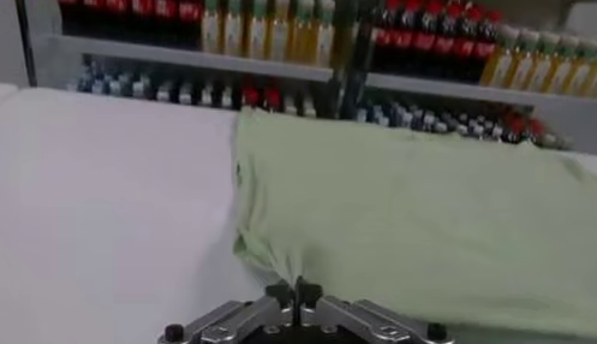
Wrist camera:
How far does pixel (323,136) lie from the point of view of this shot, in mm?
Pixel (323,136) sits about 601 millimeters away.

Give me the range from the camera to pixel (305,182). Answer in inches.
It's 18.8 inches away.

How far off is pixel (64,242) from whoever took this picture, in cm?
Close to 32.9 centimeters.

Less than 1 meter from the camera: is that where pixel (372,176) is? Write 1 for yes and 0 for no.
1

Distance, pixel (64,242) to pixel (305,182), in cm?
Close to 26.5 centimeters.

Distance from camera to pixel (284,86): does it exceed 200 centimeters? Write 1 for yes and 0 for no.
0

